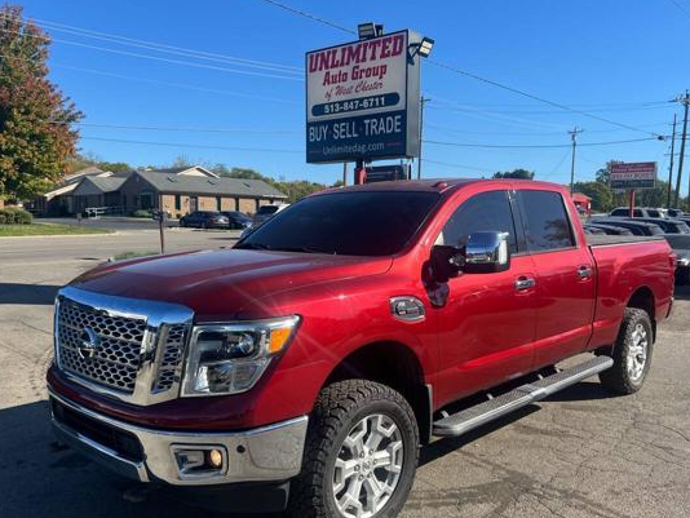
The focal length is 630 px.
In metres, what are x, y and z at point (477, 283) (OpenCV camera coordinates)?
(0.85, 0.16, 4.02)

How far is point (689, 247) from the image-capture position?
17.0 metres

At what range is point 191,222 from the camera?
53.3 meters

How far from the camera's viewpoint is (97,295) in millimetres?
3281

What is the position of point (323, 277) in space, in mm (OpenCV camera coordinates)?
(-111, 95, 3266)

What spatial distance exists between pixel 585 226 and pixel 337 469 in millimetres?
12514

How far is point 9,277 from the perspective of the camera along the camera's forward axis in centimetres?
1521

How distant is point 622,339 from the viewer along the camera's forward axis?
5.94 metres

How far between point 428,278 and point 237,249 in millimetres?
1483

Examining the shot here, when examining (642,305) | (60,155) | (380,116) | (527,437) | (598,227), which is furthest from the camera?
(60,155)

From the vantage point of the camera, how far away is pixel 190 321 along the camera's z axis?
113 inches

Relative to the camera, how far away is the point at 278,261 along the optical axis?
3634 mm

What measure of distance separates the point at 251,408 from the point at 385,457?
995mm

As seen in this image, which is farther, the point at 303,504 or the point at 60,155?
the point at 60,155

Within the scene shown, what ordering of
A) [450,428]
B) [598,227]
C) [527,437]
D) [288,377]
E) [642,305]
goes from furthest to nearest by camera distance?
[598,227]
[642,305]
[527,437]
[450,428]
[288,377]

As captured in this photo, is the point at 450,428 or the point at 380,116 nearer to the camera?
the point at 450,428

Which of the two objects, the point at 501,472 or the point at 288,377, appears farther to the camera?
the point at 501,472

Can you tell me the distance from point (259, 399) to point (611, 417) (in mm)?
3946

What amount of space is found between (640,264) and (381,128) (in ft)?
25.4

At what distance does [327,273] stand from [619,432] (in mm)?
3313

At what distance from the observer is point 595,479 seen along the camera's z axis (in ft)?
13.8

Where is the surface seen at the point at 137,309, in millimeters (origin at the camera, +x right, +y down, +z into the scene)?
(-996, 243, 3017)

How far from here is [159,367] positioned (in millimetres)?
2901
